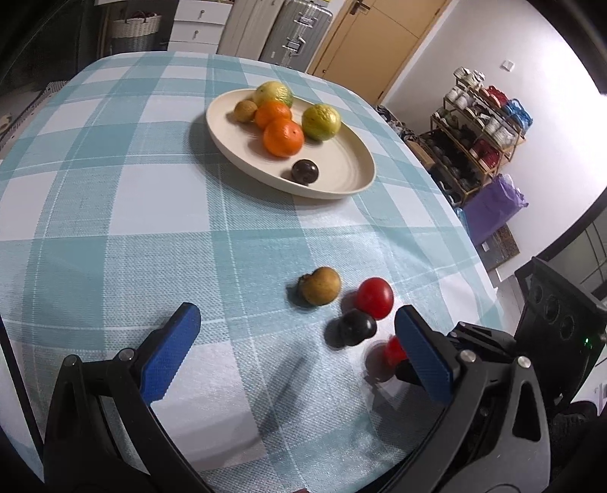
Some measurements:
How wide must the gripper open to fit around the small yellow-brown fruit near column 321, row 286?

3 cm.

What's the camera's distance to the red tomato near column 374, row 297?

16 cm.

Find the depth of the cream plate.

28 cm.

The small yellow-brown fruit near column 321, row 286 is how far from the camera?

14 cm.

